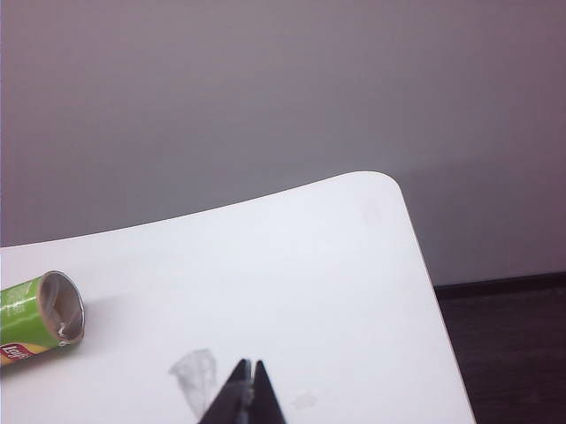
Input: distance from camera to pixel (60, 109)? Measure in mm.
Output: 750 mm
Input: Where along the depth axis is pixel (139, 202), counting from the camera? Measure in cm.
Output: 90.1 cm
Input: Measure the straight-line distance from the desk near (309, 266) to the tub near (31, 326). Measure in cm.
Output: 24.9 cm
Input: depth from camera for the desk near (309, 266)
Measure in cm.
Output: 39.2 cm
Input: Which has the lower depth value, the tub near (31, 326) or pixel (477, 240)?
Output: the tub near (31, 326)
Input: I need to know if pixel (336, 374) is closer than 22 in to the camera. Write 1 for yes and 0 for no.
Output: 1
